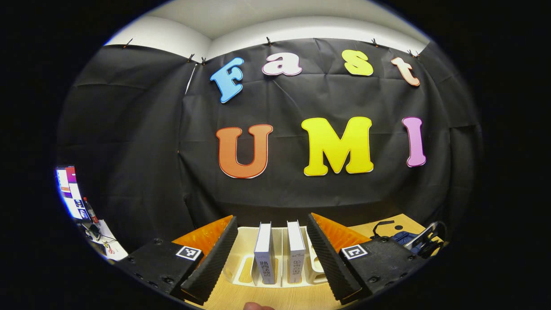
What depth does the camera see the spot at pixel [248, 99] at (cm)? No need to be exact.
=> 64 cm
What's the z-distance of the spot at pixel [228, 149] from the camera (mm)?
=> 624 mm
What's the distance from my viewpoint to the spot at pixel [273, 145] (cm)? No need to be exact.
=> 59 cm
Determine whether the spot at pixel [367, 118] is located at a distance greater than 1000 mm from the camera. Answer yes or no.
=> no
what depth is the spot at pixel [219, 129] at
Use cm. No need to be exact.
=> 66 cm
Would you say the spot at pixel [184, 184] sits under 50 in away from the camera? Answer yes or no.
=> yes
